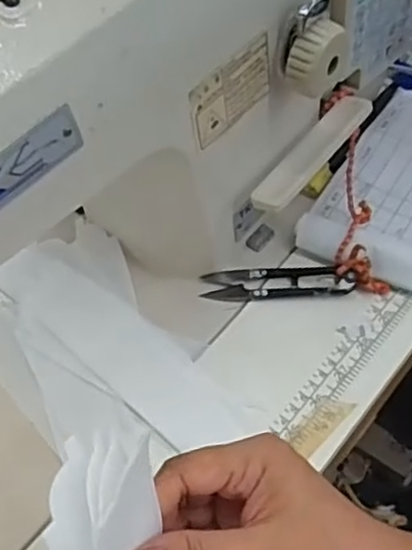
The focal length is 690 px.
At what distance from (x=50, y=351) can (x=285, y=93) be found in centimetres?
21.8

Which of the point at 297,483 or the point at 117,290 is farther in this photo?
the point at 117,290

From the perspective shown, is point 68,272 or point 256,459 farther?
point 68,272

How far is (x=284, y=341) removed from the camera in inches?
17.39

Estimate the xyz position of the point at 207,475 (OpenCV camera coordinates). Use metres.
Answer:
(0.001, 0.088, 0.297)

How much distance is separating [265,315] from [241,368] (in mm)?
40

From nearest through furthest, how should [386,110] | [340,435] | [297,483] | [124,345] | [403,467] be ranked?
[297,483] < [340,435] < [124,345] < [386,110] < [403,467]

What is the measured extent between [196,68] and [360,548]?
23.9cm

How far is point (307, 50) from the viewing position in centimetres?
38.0

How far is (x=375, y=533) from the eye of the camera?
0.976 feet

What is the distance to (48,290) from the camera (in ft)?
1.554

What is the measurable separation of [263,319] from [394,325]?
8.5 centimetres

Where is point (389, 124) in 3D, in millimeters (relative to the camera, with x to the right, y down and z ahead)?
(139, -113, 528)

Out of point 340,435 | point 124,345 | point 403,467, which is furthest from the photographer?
point 403,467

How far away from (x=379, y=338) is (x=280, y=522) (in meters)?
0.179

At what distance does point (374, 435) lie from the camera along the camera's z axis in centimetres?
109.3

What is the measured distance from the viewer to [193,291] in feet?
1.546

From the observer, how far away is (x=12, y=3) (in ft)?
0.968

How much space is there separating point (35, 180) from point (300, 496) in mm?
178

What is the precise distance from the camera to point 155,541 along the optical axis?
0.934 feet

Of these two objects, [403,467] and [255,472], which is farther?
[403,467]

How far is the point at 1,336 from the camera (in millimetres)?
461

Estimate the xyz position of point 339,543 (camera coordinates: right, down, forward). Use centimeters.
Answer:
(5.8, 11.7, 29.0)
